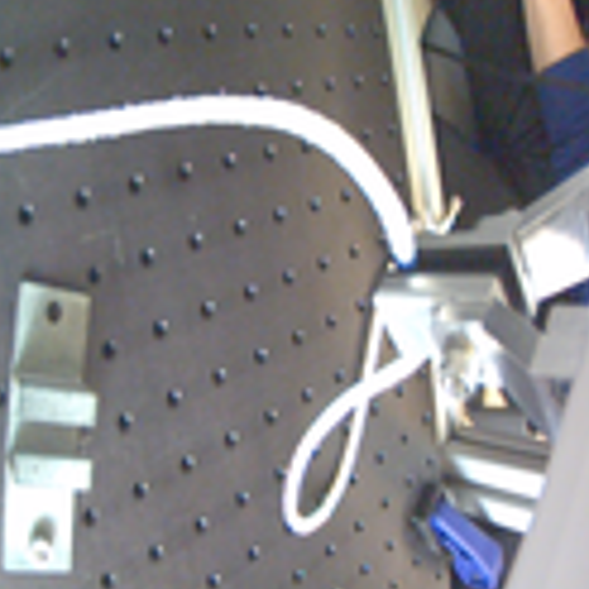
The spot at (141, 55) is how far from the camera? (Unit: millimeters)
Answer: 220
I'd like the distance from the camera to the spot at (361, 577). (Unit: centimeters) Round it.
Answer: 31
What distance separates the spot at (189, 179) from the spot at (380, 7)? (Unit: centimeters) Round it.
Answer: 18
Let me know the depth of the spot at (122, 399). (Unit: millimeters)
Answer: 215
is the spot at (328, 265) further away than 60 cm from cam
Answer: Nope.
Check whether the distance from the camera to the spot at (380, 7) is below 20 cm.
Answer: Nope.
